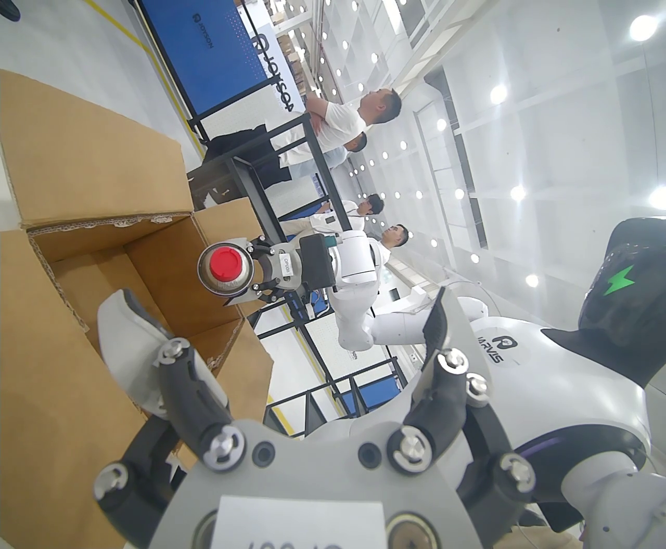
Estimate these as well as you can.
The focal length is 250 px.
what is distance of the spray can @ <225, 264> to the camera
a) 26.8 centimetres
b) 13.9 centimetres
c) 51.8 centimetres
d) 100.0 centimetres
a
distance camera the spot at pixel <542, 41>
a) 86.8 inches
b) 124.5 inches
b
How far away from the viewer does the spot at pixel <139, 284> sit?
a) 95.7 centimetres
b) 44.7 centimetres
b
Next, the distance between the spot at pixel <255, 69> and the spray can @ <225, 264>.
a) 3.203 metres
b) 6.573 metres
a
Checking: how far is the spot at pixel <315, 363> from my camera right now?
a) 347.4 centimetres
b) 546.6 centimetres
a
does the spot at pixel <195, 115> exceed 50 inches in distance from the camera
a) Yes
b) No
a
